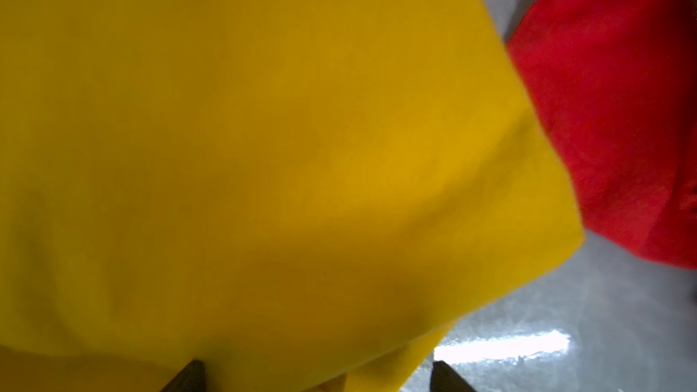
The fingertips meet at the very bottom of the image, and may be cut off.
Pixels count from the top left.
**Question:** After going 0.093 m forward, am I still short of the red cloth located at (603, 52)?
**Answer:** No.

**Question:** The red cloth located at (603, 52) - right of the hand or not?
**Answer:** Yes.

